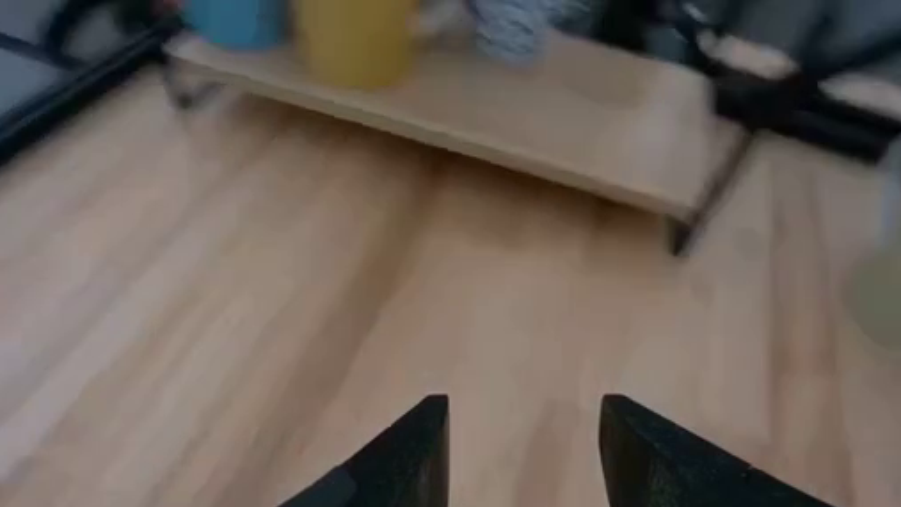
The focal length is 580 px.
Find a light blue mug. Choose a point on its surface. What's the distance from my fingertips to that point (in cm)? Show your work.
Where the fingertips would meet: pixel (533, 427), depth ≈ 11.0 cm
Light blue mug: pixel (230, 27), depth ≈ 41.4 cm
Ahead = object depth − fingertip depth = 41.4 − 11.0 = 30.4 cm
Right of the fingertips ≈ -19.2 cm
Down from the fingertips ≈ -23.6 cm
Straight-line distance = √(ahead² + right² + down²) = √(30.4² + (-19.2)² + (-23.6)²) = 43.0 cm
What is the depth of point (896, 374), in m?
0.390
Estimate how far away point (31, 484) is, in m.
0.264
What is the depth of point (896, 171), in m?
0.433
